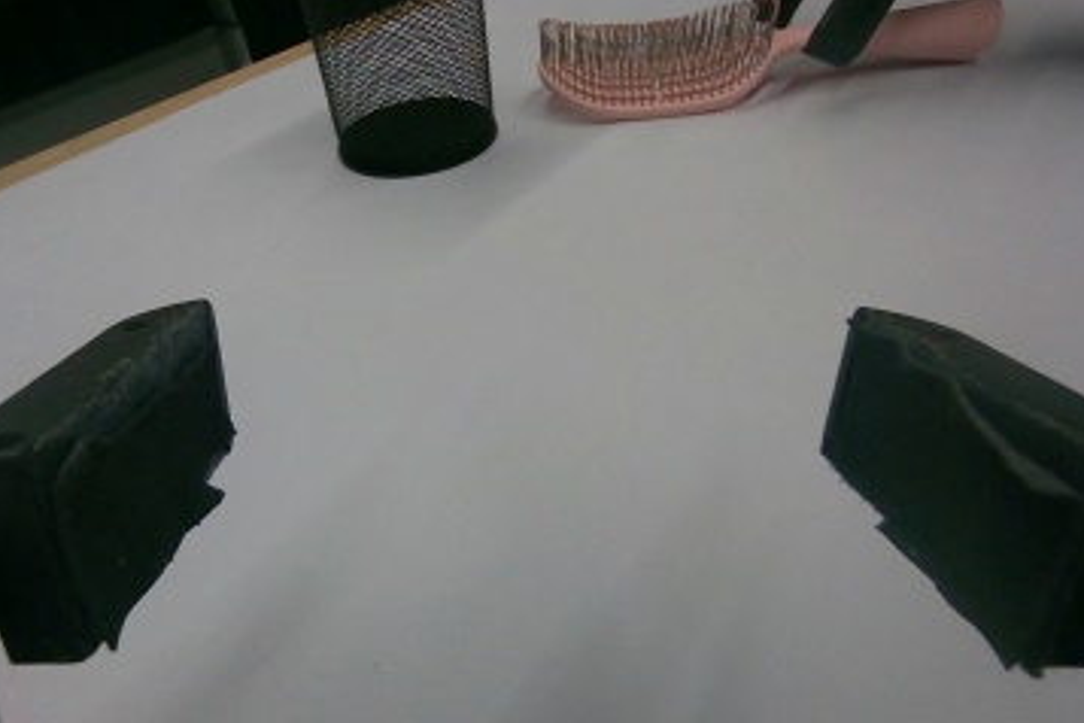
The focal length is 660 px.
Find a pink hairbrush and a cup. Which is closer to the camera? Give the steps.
Pink hairbrush: pixel (663, 68), depth ≈ 33.5 cm
Cup: pixel (399, 44), depth ≈ 27.7 cm
Compare the depths: 27.7 < 33.5
Closer to the camera: cup
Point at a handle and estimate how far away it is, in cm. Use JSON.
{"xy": [939, 31], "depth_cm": 33.0}
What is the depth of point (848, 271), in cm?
22.4
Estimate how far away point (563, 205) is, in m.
0.280
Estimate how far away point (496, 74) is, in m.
0.409
